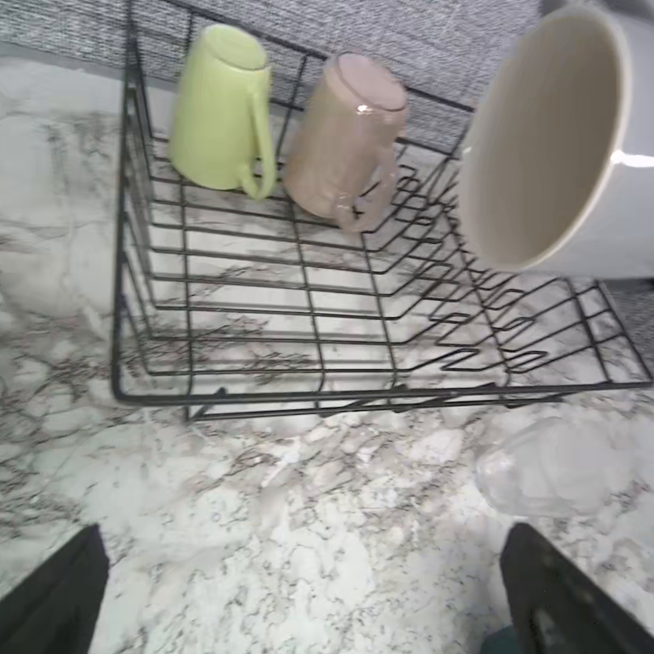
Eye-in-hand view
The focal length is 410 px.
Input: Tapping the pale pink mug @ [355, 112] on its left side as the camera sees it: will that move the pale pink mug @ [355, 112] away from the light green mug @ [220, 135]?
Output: Yes
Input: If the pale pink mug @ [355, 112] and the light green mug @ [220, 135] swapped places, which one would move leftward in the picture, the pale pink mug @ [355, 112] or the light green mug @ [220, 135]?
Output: The pale pink mug
